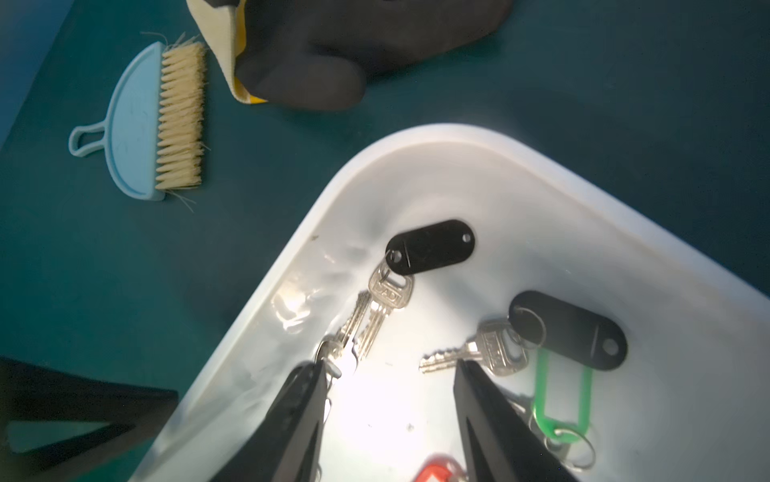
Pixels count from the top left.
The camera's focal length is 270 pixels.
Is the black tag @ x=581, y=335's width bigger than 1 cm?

Yes.

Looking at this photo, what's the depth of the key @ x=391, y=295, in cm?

15.0

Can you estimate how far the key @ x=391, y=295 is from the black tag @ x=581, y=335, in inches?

3.5

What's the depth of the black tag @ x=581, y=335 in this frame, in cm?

11.8

